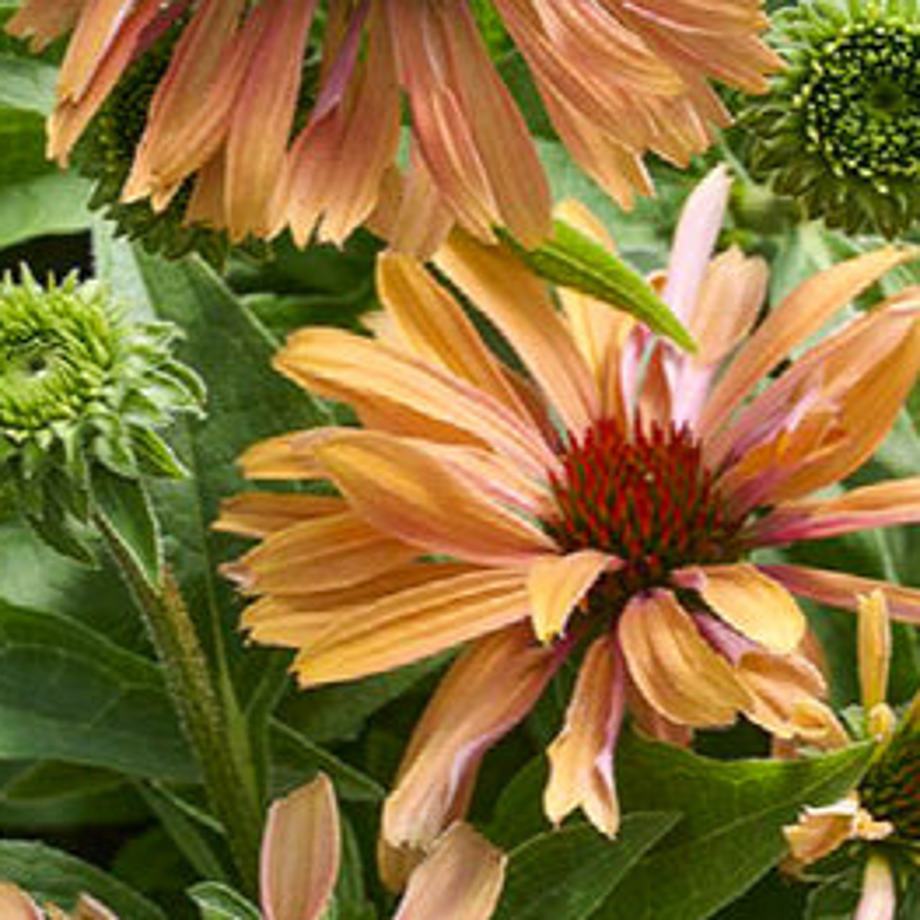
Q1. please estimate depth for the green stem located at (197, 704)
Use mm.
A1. 533 mm

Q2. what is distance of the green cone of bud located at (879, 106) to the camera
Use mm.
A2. 532 mm

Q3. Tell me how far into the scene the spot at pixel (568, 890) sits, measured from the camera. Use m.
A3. 0.52 m

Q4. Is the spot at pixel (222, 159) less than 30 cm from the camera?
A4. No

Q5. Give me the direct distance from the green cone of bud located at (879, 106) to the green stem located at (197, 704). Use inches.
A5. 4 in

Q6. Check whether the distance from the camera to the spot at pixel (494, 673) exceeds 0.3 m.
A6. Yes

